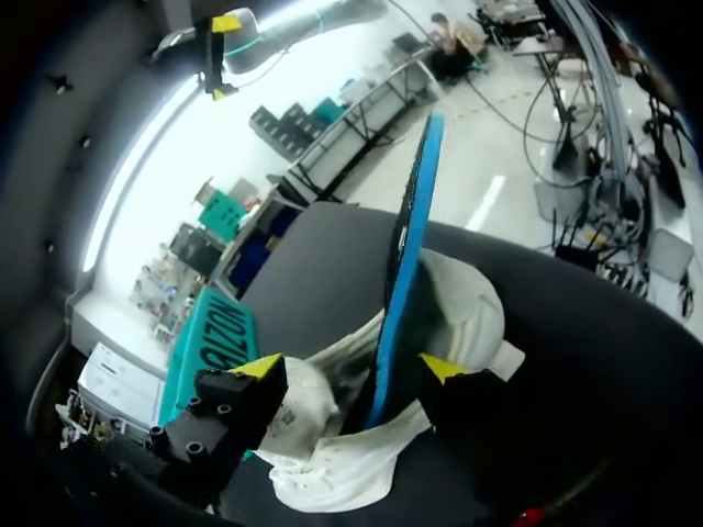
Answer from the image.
What's the depth of the shoe seen at (330, 462) in this frame (centimetres)?
10.2 centimeters.
From this vantage point, how far off is the spot at (297, 91) (centimetres)?
231.9 centimeters.
Next: the spot at (549, 294) or the spot at (505, 126), which is closer to the camera?
The spot at (549, 294).
